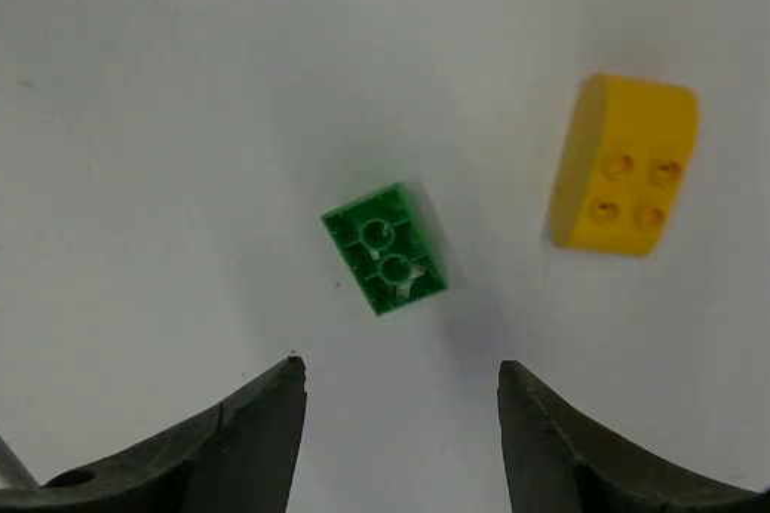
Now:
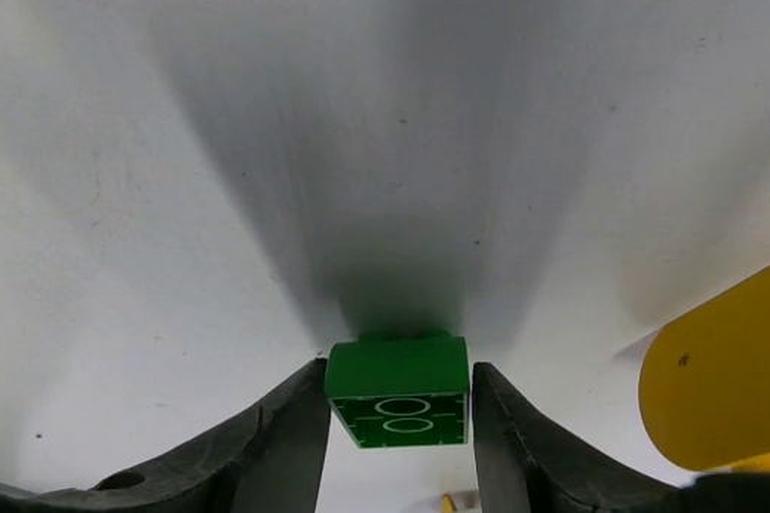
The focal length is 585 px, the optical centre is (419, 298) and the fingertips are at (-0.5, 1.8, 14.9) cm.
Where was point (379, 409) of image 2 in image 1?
[363, 241]
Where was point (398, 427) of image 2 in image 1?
[390, 277]
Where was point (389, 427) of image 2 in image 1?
[383, 276]
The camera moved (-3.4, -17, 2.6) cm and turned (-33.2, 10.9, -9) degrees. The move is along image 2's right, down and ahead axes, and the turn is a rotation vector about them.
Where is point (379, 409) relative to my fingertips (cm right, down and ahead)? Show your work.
Same point in image 1: (363, 241)
Lens distortion: small
Corrected for the turn = (363, 241) rotated by (33.2, -10.9, 9) degrees = (257, -207)
Disparity in y = -207 - 409 = -616 px
Pixels from centre = -207 - 298 = -505 px
Depth = (focal length * move down - pixels from centre * move ahead) / disparity = (585 * (-17) - (-505) * 2.6) / (-616) = (-9945 - (-1313)) / (-616) = -8632 / (-616) = 14.0 cm
Right of the camera = (x - centre x) * depth / focal length = (379 - 419) * 14.0 / 585 = -1.0 cm
Down from the camera = (y - centre y) * depth / focal length = (409 - 298) * 14.0 / 585 = 2.7 cm
From the fingertips = (right, down, depth) - fingertips = (-1.0, 2.7, 14.0) - (-0.5, 1.8, 14.9) = (-0.5, 0.9, -0.9) cm
Would the fingertips close on that exact spot? yes
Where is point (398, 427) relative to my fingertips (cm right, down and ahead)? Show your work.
Same point in image 1: (390, 277)
Lens distortion: small
Corrected for the turn = (390, 277) rotated by (33.2, -10.9, 9) degrees = (290, -139)
Disparity in y = -139 - 427 = -566 px
Pixels from centre = -139 - 298 = -437 px
Depth = (focal length * move down - pixels from centre * move ahead) / disparity = (585 * (-17) - (-437) * 2.6) / (-566) = (-9945 - (-1136.2)) / (-566) = -8808.8 / (-566) = 15.6 cm
Right of the camera = (x - centre x) * depth / focal length = (398 - 419) * 15.6 / 585 = -0.6 cm
Down from the camera = (y - centre y) * depth / focal length = (427 - 298) * 15.6 / 585 = 3.4 cm
From the fingertips = (right, down, depth) - fingertips = (-0.6, 3.4, 15.6) - (-0.5, 1.8, 14.9) = (-0.1, 1.6, 0.7) cm
Would the fingertips close on that exact spot? maybe
